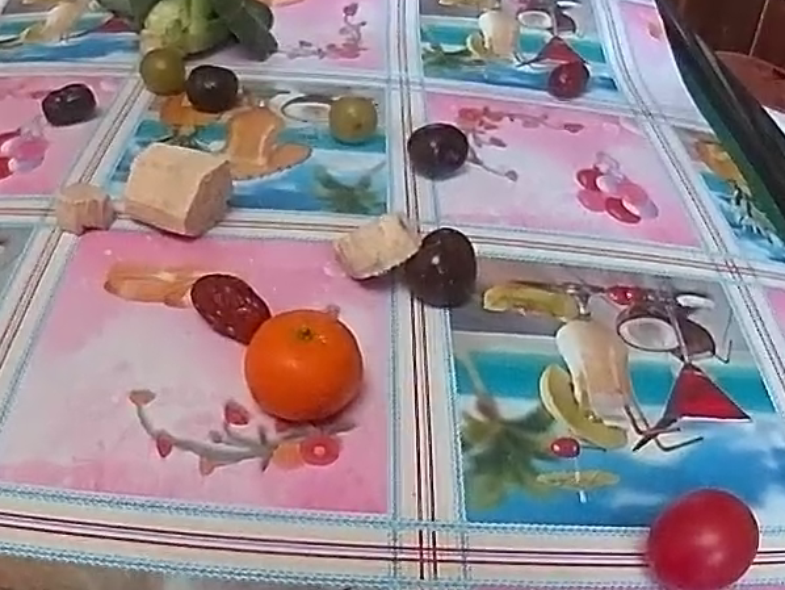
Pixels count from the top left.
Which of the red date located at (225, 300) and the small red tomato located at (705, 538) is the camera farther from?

The red date.

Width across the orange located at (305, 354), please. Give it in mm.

Approx. 35 mm.

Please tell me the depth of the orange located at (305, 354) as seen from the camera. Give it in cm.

Approx. 23.8 cm.

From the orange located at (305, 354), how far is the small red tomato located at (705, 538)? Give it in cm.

Approx. 12.6 cm.

